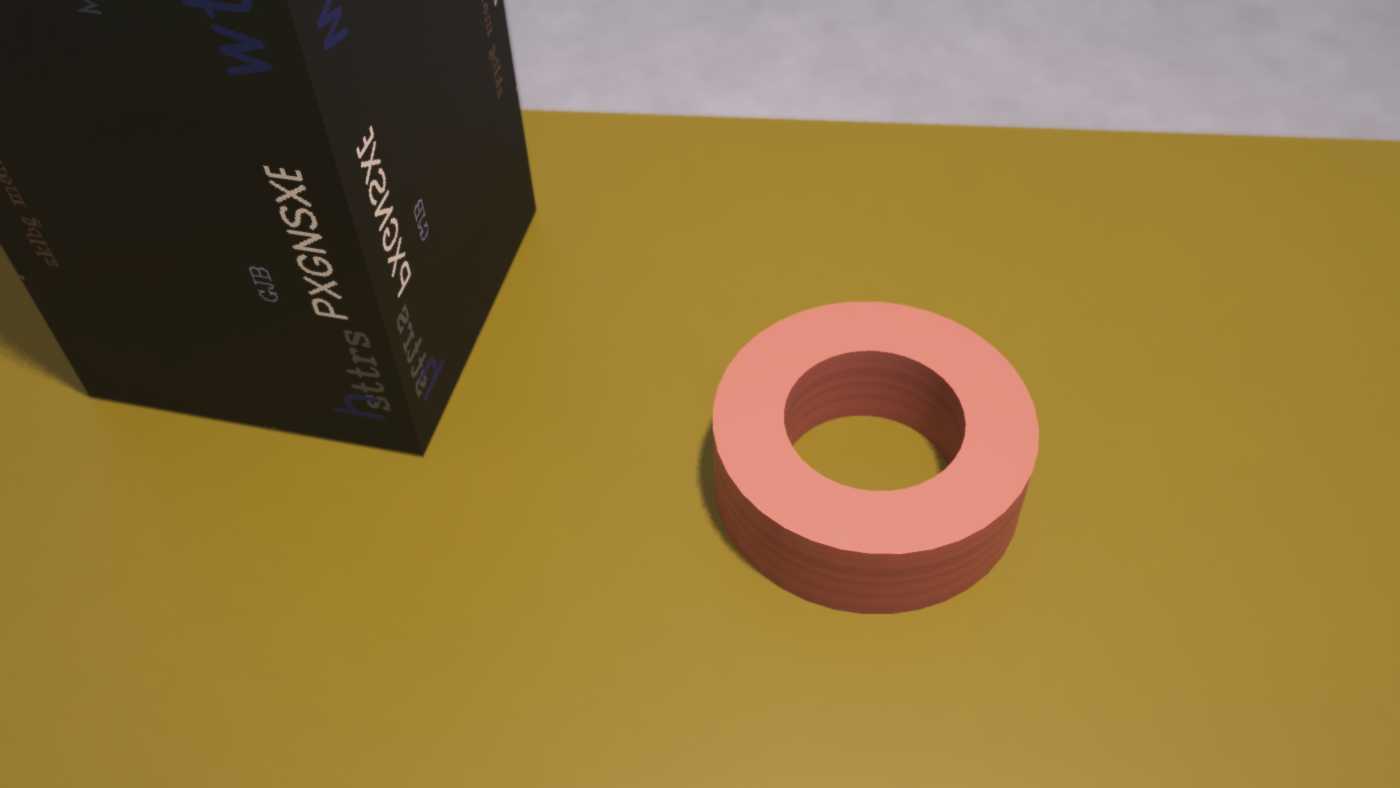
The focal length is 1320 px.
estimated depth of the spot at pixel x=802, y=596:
23 cm
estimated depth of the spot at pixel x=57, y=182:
22 cm
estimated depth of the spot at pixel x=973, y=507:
22 cm
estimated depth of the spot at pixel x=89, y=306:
24 cm
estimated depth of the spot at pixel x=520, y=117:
28 cm
